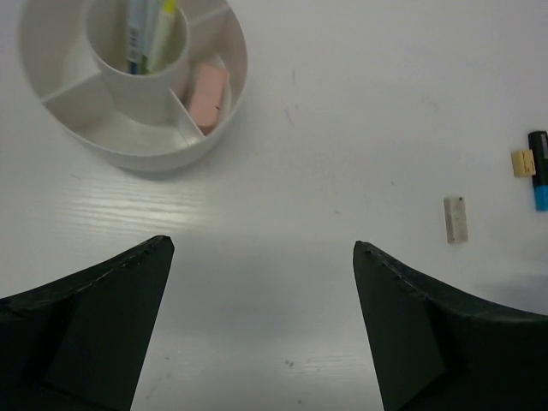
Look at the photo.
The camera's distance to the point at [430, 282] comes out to ten centimetres.
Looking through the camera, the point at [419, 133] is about forty centimetres away.
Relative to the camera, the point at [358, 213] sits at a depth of thirty-seven centimetres.
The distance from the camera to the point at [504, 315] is seven centimetres.
